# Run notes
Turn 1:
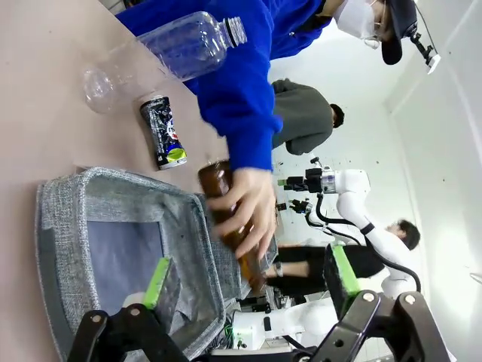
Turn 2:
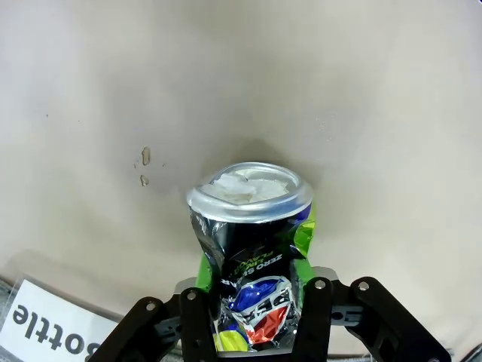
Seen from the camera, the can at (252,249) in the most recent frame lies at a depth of 11.4 centimeters.
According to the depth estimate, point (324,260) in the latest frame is 17.2 centimeters from the camera.
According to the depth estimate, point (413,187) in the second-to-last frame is 336.0 centimeters from the camera.
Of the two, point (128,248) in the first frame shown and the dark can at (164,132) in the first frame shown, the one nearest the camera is point (128,248) in the first frame shown.
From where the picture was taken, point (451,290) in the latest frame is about 19.6 centimeters away.
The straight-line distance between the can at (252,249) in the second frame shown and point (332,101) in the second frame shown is 8.3 centimeters.
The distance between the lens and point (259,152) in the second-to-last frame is 37.5 centimeters.
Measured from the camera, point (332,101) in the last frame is 12.9 centimeters away.
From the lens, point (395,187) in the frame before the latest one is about 358.0 centimeters away.
